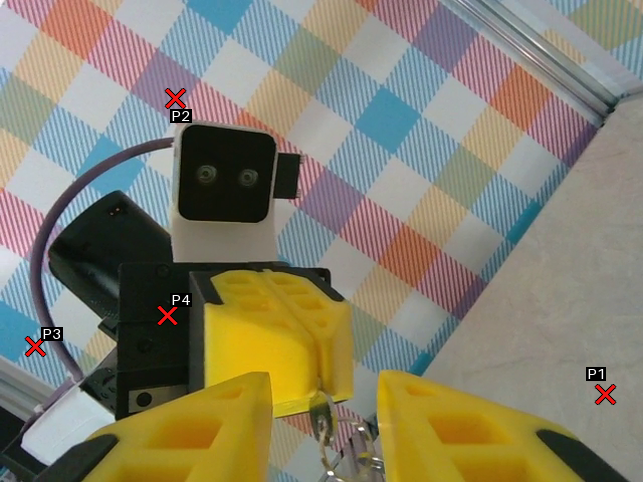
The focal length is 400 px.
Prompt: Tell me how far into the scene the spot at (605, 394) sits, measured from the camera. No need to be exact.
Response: 15 in

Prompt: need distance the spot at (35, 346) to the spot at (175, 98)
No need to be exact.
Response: 20 in

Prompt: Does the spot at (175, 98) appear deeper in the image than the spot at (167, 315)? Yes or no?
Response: yes

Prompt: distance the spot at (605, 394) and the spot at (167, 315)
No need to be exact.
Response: 16 in

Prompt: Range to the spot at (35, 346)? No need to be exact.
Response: 28 in

